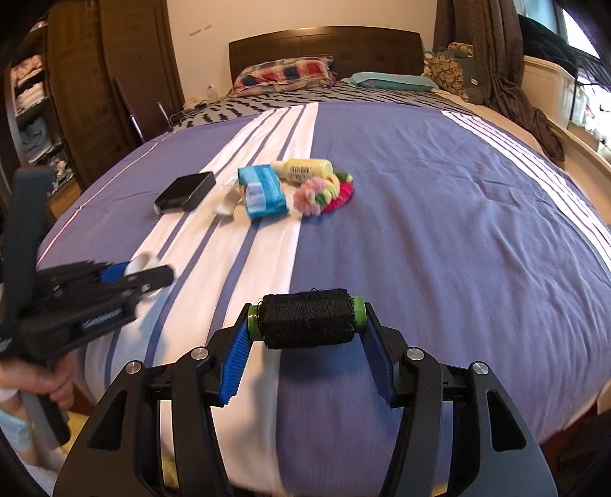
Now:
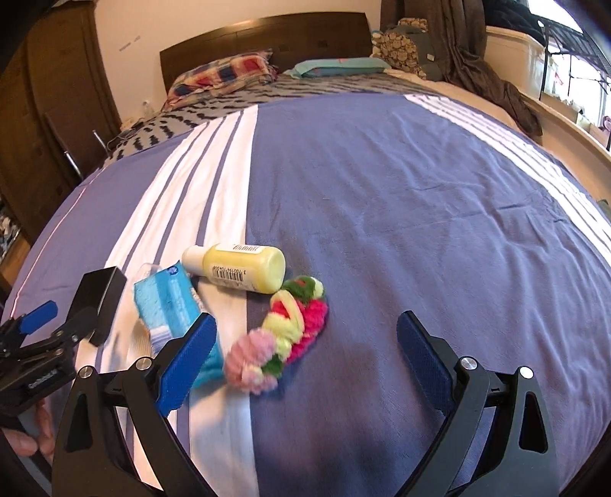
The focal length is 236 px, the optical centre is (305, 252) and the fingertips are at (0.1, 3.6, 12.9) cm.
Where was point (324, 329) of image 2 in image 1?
[350, 199]
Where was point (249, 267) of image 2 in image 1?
[313, 166]
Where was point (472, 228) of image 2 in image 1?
[457, 182]
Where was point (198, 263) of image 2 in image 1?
[280, 167]
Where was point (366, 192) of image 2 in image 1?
[389, 156]
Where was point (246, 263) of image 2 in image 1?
[312, 164]
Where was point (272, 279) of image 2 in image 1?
[325, 173]
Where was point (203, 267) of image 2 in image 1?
[283, 169]
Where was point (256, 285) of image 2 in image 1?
[316, 174]
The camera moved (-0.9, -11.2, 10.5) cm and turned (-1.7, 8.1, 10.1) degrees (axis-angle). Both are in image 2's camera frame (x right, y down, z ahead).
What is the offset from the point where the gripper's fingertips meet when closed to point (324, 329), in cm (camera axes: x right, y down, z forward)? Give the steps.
In image 1: (350, 199)
Lens distortion: small
Without the rotation = (350, 199) rotated by (1.7, -8.1, -10.1) degrees = (306, 188)
Disparity in y = 188 - 329 = -141 px
Pixels from centre = 188 - 252 = -64 px
Depth = (focal length * move down - pixels from centre * move ahead) / disparity = (236 * (-11.2) - (-64) * 10.5) / (-141) = (-2643.2 - (-672)) / (-141) = -1971.2 / (-141) = 14.0 cm
Right of the camera: about 1.2 cm
Down from the camera: about 4.8 cm
From the fingertips = (right, down, depth) - fingertips = (1.2, 4.8, 14.0) - (0.1, 3.6, 12.9) = (1.1, 1.2, 1.1) cm
Between the fingers? maybe
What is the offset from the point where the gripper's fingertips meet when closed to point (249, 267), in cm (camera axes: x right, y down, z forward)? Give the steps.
In image 1: (313, 166)
Lens distortion: small
Without the rotation = (313, 166) rotated by (1.7, -8.1, -10.1) degrees = (263, 160)
Disparity in y = 160 - 267 = -107 px
Pixels from centre = 160 - 252 = -92 px
Depth = (focal length * move down - pixels from centre * move ahead) / disparity = (236 * (-11.2) - (-92) * 10.5) / (-107) = (-2643.2 - (-966)) / (-107) = -1677.2 / (-107) = 15.7 cm
Right of the camera = (x - centre x) * depth / focal length = (249 - 305) * 15.7 / 236 = -3.7 cm
Down from the camera = (y - centre y) * depth / focal length = (267 - 252) * 15.7 / 236 = 1.0 cm
From the fingertips = (right, down, depth) - fingertips = (-3.7, 1.0, 15.7) - (0.1, 3.6, 12.9) = (-3.8, -2.6, 2.8) cm
Between the fingers? no
